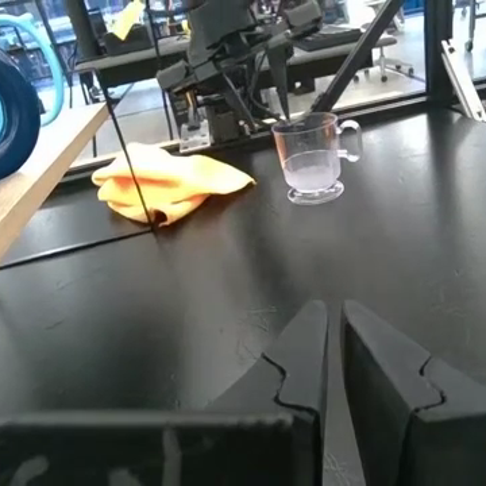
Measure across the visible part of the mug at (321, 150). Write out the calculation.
Physical size ≈ 10.0 cm
Endpoints: (312, 114), (333, 199)
Size in the image = √((333 − 312)² + (199 − 114)²) = 88 px
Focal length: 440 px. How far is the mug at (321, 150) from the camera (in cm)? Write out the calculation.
Depth = focal length × physical size ÷ size in the image = 440 × 10.0 ÷ 88 = 50.0 cm
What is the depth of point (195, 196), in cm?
53.0
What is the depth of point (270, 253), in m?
0.416
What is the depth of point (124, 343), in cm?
33.6
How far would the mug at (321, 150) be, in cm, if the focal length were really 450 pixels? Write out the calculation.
Depth = focal length × physical size ÷ size in the image = 450 × 10.0 ÷ 88 = 51.1 cm
